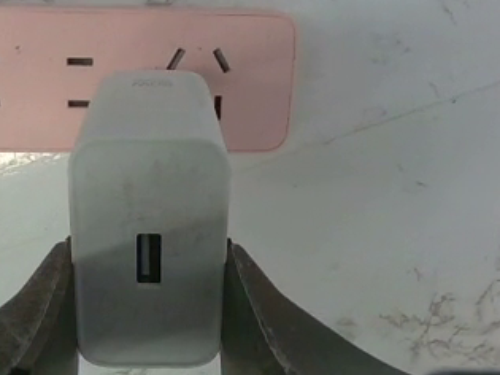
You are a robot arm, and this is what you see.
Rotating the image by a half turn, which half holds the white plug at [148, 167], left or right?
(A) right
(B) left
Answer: (A)
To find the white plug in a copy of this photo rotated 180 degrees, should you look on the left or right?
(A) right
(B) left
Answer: (A)
